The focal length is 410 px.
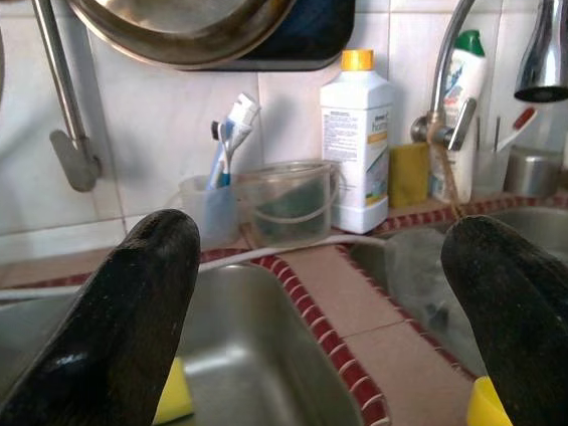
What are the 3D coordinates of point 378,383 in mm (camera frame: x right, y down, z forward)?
(69, 124, 294)

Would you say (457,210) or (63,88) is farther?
(457,210)

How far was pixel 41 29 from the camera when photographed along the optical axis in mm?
400

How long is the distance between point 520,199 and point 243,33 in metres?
0.491

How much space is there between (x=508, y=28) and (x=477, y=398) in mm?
618

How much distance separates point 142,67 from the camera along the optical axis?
0.467 metres

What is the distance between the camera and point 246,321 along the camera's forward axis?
49.7 centimetres

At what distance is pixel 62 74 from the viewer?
16.43 inches

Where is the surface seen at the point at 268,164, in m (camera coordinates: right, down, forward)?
(-0.021, -0.067, 0.554)

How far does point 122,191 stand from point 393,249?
347mm

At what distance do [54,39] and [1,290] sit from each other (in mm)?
267

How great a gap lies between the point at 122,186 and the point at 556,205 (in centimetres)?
62.8

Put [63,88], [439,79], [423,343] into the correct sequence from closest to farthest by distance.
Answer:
1. [423,343]
2. [63,88]
3. [439,79]

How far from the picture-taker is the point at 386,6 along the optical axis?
1.760ft

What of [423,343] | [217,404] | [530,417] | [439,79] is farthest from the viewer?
[439,79]

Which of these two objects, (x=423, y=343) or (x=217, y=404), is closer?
(x=423, y=343)

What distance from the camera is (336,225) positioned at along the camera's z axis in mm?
531

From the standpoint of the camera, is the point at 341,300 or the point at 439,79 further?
the point at 439,79

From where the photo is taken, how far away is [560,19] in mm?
372

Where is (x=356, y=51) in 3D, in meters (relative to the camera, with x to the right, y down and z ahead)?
(0.085, -0.191, 0.470)

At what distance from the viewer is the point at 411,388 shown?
28.8 centimetres

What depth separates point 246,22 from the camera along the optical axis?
42.4cm

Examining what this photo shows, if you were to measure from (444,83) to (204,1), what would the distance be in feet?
1.145
